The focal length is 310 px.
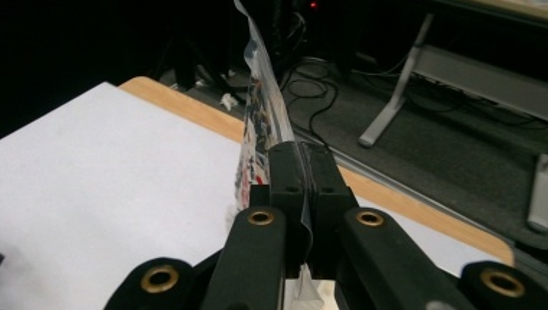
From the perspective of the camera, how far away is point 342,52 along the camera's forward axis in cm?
167.3

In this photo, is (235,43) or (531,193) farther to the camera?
(235,43)

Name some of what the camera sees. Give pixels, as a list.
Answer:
- pouch (261, 107)

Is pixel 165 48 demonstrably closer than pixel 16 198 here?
No

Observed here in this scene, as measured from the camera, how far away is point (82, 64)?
1229 mm

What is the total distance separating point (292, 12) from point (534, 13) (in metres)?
1.20

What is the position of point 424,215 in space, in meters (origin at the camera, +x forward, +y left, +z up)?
(0.487, -0.233, -0.094)

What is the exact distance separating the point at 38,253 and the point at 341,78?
1.74 metres

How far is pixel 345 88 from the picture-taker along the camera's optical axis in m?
1.82

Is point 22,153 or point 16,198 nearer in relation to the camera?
point 16,198

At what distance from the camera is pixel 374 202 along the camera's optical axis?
497mm

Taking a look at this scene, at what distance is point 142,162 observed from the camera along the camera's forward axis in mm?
517

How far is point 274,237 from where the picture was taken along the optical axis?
0.216ft

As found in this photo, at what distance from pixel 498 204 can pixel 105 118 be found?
1.45m

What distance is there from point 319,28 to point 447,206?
1.25 meters

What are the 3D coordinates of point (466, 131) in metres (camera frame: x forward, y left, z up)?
(1.593, -0.973, 0.117)

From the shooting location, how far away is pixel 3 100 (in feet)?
3.33

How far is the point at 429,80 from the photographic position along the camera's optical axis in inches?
75.01
